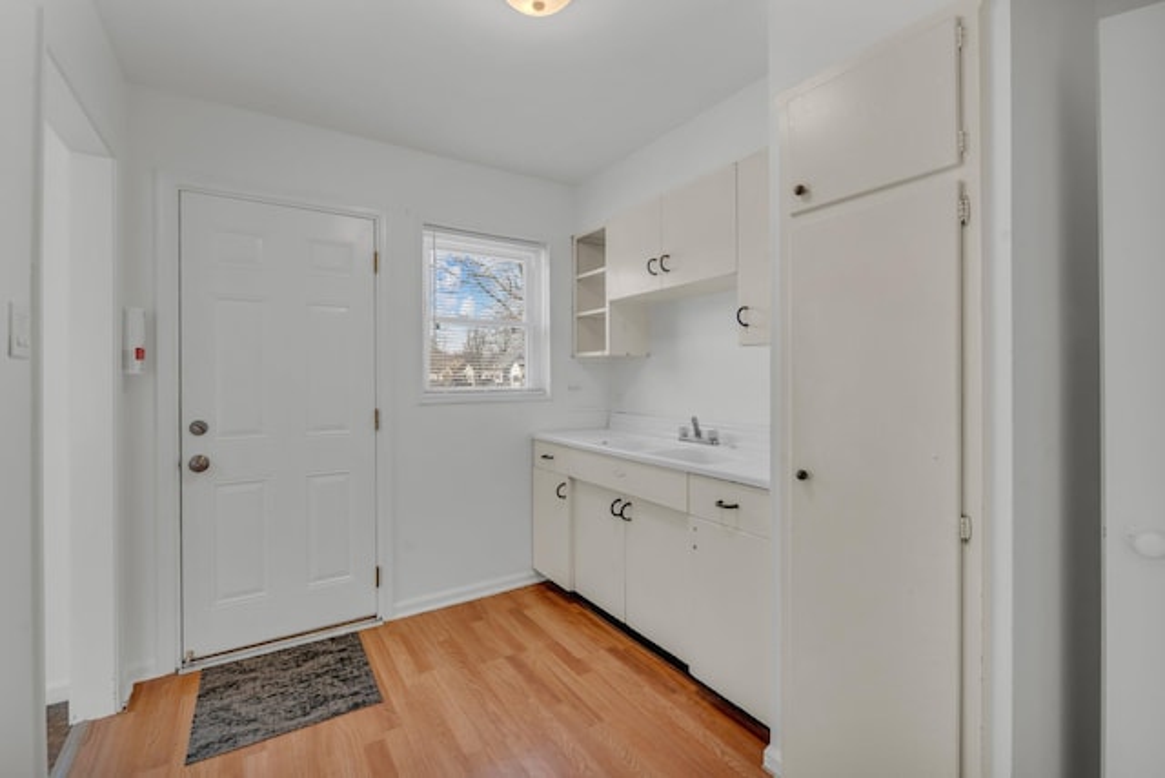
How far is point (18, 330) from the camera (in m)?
1.125
